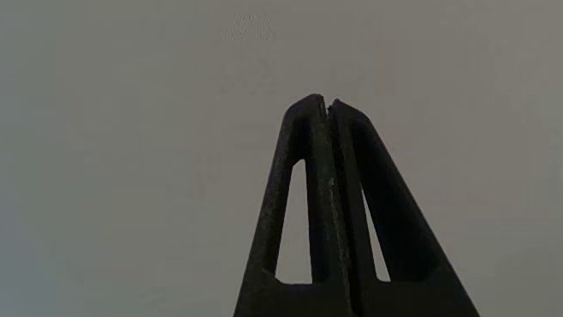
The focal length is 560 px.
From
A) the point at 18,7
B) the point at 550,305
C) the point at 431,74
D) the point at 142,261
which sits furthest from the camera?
the point at 550,305

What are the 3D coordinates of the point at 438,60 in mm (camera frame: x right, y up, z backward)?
(86, 53, -303)

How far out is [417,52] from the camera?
298mm

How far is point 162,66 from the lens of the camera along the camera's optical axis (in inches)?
11.46

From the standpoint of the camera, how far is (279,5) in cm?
26.9

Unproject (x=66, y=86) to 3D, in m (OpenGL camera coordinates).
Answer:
(-0.116, 0.039, -0.296)

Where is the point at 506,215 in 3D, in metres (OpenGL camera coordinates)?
(0.169, -0.043, -0.421)

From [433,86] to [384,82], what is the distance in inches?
1.14

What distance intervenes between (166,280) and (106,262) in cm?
5.3

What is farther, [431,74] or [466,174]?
[466,174]

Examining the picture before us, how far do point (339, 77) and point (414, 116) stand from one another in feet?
0.191

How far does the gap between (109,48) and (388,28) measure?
5.63 inches

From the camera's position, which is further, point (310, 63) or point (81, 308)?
point (81, 308)

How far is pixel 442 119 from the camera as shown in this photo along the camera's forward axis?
13.33 inches

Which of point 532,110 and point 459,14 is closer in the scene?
point 459,14

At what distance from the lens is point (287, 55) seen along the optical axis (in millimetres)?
293

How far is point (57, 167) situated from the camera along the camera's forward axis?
34.6 cm

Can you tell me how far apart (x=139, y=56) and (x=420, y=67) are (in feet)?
0.498

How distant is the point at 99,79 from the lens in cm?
29.5

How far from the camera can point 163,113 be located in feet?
1.042

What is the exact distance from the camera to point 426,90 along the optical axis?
1.047 ft

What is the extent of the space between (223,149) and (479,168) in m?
0.173

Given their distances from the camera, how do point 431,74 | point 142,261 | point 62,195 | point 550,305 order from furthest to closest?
1. point 550,305
2. point 142,261
3. point 62,195
4. point 431,74
